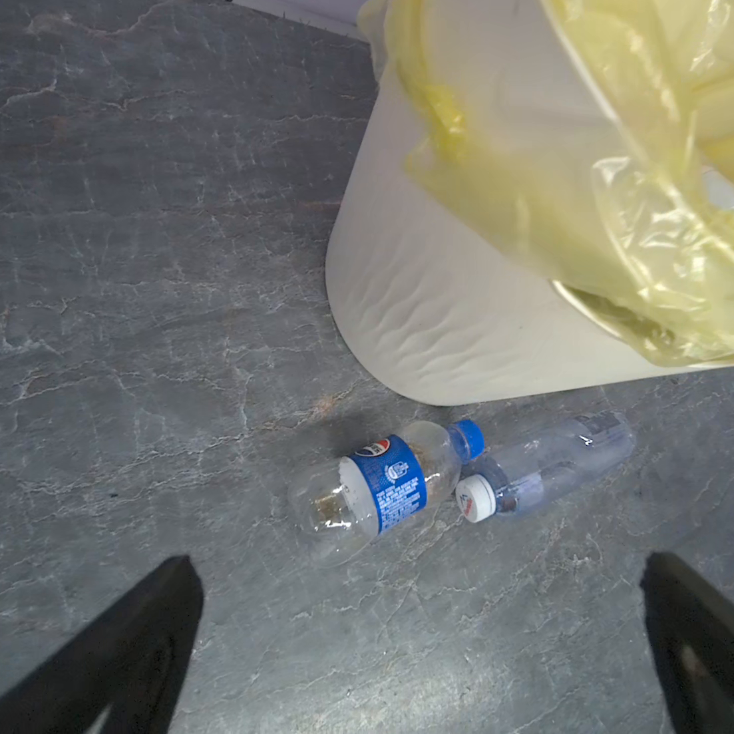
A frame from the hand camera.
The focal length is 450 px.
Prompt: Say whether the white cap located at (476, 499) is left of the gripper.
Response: no

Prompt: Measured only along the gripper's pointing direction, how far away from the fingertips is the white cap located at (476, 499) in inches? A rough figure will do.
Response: 8

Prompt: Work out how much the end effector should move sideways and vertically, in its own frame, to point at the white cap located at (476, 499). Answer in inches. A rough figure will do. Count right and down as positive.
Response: [2, 7]

